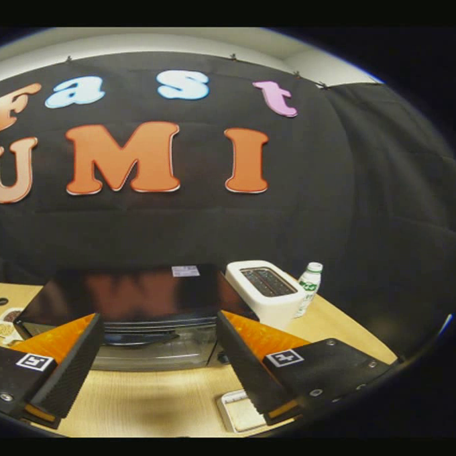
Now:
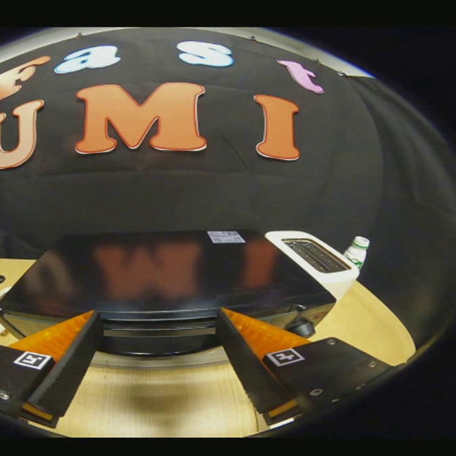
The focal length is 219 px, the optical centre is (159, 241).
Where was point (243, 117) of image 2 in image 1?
[214, 152]
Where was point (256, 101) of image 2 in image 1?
[226, 136]
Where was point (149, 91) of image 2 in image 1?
[130, 132]
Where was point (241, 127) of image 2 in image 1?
[212, 163]
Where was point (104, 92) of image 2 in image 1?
[90, 134]
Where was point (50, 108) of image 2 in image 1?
[43, 146]
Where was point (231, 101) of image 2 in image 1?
[203, 137]
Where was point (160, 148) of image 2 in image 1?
[139, 190]
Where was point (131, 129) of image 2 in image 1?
[114, 171]
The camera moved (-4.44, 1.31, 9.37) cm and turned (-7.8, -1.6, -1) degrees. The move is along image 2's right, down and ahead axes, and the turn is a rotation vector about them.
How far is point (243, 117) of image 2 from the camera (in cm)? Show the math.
Same point in image 1: (214, 152)
Lens distortion: too large to triangulate
Depth ≈ 52.5 cm
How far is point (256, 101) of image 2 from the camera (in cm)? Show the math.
Same point in image 1: (226, 136)
Lens distortion: too large to triangulate
Depth ≈ 49.5 cm
